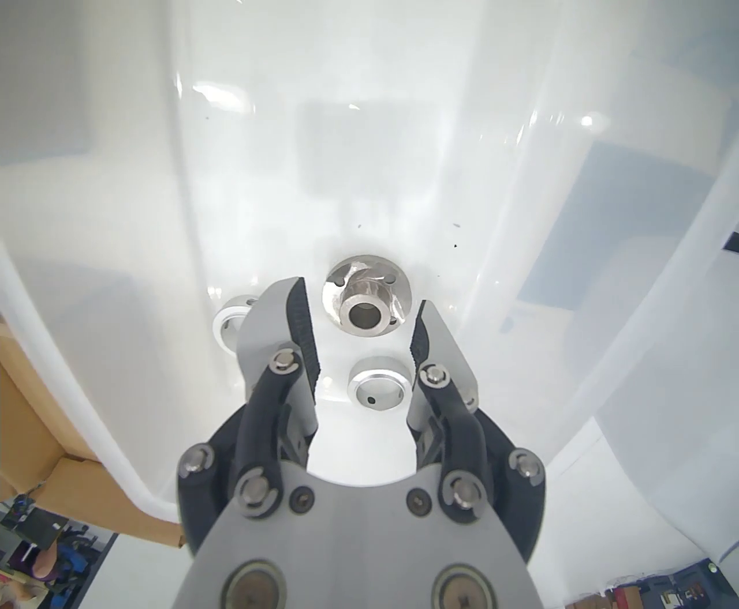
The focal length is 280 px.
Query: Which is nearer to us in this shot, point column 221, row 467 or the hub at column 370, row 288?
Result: Point column 221, row 467
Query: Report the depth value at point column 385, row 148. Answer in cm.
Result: 13.7 centimetres
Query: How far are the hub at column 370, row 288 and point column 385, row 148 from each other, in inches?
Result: 2.8 inches
